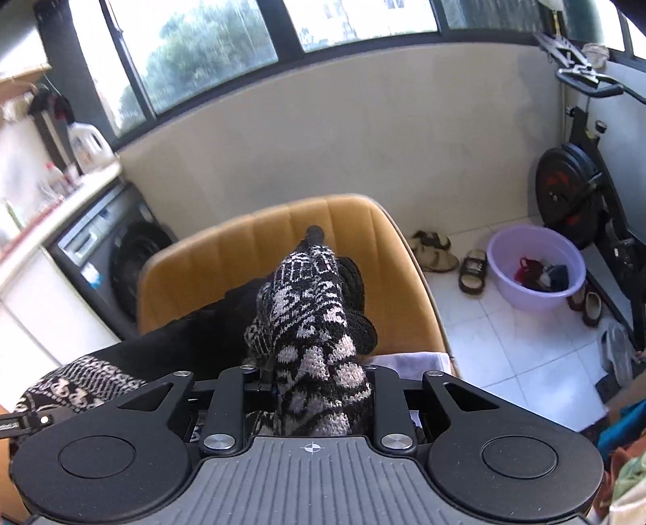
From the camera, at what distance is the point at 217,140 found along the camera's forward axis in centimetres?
117.3

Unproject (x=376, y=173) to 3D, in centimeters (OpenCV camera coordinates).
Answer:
(30.6, -47.7, 127.6)

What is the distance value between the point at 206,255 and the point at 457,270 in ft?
4.233

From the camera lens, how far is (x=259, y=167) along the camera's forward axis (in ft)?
4.139

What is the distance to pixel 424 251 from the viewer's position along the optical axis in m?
1.421

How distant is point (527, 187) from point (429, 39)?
88.7 centimetres

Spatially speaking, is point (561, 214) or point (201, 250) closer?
point (201, 250)

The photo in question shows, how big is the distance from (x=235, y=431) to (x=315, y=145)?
4.240ft

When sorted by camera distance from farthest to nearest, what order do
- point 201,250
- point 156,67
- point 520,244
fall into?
point 520,244
point 156,67
point 201,250

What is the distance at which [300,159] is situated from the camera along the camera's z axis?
1242 millimetres

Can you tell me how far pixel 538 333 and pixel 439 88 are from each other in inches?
43.09

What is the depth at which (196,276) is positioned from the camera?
38.5cm

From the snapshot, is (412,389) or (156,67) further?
(156,67)

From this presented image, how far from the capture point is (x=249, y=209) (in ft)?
4.555

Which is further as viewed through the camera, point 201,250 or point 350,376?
point 201,250

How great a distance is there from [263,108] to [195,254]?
0.980m

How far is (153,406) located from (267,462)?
0.135 ft

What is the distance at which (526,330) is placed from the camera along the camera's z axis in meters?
1.010

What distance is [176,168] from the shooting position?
4.051 feet

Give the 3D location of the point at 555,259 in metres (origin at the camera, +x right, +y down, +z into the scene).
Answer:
(1.157, -0.099, 1.068)

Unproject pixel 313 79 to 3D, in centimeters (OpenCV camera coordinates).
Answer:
(2.4, -79.7, 101.8)

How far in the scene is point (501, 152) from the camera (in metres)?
1.130

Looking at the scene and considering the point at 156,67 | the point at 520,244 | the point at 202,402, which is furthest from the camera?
the point at 520,244
